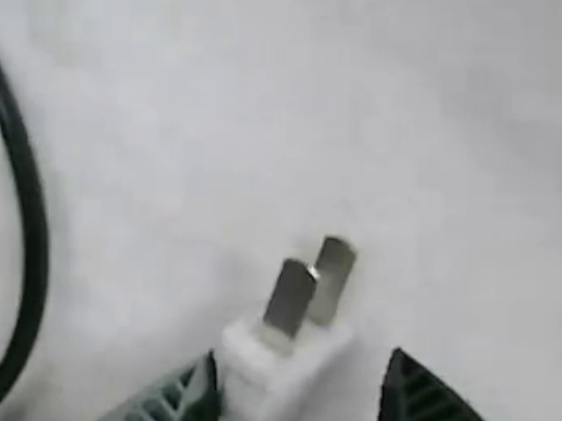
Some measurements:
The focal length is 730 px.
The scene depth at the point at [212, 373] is 122 mm.
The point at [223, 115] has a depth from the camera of 113 mm.
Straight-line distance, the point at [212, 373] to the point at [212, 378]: 1 mm.
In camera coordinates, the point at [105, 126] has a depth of 114 mm.
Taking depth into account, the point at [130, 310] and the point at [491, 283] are 62 mm apart.
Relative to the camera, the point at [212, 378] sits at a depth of 121 mm.
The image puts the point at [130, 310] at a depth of 126 mm.
